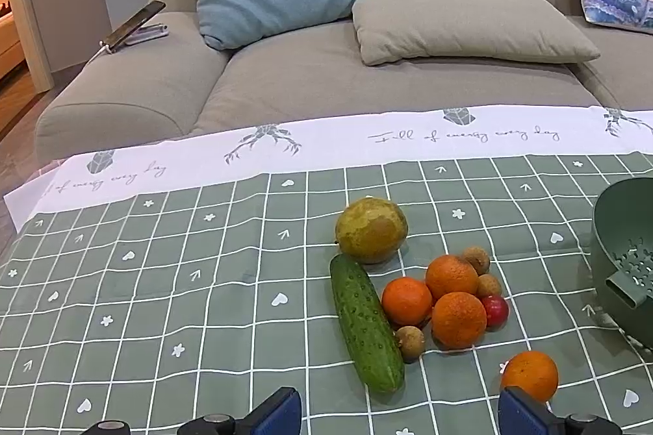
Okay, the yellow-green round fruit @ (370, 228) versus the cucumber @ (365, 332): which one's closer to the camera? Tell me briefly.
The cucumber is closest.
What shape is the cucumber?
Long and cylindrical, with rounded ends
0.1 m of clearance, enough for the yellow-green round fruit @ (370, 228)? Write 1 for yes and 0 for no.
1
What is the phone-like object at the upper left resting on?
It is resting on the arm of the sofa.
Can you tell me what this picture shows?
A robot gripper's view of assorted produce and a green container on a patterned cloth, with a cushioned seat behind.
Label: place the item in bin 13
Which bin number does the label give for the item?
Bin 13
